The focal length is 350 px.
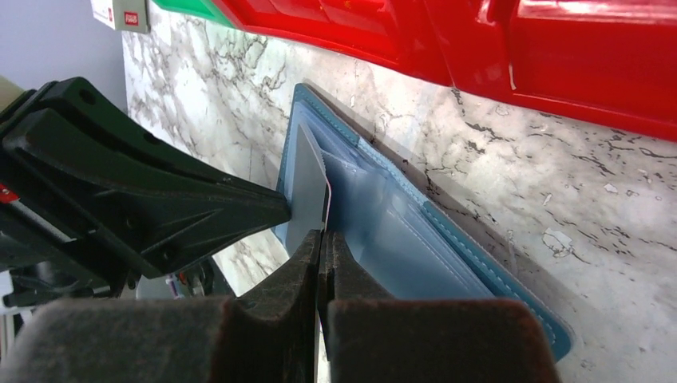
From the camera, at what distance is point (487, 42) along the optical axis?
6.4 centimetres

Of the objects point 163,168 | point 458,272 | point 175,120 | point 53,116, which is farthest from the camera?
point 175,120

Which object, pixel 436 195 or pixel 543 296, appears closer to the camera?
pixel 543 296

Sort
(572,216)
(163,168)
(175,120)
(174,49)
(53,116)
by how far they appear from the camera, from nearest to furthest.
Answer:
1. (572,216)
2. (53,116)
3. (163,168)
4. (174,49)
5. (175,120)

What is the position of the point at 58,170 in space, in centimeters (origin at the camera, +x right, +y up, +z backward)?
(-11.8, 1.0, -14.3)

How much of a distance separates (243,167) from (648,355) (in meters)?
0.234

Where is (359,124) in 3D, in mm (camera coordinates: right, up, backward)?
(8, 31, -158)

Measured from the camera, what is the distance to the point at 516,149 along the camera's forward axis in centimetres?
10.8

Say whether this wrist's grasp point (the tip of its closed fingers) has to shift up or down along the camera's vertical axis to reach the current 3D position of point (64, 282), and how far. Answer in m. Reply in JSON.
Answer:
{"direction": "down", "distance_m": 0.028}

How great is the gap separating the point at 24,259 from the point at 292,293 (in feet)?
0.547

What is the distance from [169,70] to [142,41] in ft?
0.337

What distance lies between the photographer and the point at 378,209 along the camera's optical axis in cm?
14.4

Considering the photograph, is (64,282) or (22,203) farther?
(64,282)

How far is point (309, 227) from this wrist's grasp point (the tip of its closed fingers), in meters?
0.029

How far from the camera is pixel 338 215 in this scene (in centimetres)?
16.2

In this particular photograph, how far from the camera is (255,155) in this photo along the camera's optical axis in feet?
0.786

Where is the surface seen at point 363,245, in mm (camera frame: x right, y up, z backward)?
(10, -23, -154)

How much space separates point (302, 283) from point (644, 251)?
8.8 cm

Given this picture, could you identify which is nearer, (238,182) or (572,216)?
(572,216)

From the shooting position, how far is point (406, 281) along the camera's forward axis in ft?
0.456

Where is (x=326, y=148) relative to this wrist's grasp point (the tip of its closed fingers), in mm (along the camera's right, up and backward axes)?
(0, 39, -10)

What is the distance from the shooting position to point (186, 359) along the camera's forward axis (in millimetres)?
30

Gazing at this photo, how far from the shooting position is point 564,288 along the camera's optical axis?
0.341ft

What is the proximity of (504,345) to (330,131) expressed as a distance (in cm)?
13.5

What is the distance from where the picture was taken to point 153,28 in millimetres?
363

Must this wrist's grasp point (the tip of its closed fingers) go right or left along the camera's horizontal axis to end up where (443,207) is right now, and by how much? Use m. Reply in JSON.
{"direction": "right", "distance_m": 0.046}

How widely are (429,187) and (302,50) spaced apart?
101 millimetres
